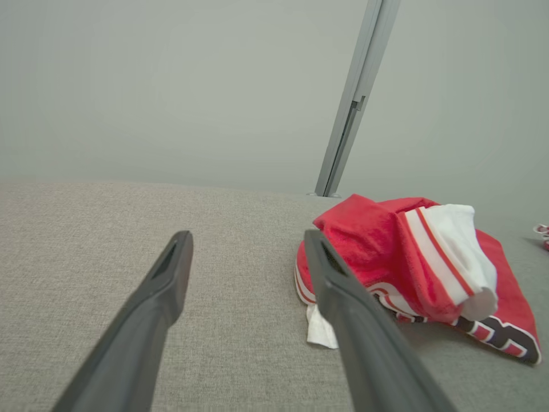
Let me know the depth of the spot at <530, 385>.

About 21.6cm from the camera.

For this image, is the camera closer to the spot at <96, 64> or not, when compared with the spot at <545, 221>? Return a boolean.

True

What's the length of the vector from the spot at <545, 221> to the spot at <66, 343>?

I'd say 128.2cm.

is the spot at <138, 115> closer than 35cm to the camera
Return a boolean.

False

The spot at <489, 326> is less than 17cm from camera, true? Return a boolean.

False

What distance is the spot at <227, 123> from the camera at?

The depth is 66.0cm.

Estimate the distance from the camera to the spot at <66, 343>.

Somewhere near 17.9cm.

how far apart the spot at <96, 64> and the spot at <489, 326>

Best guess: 73.8cm.

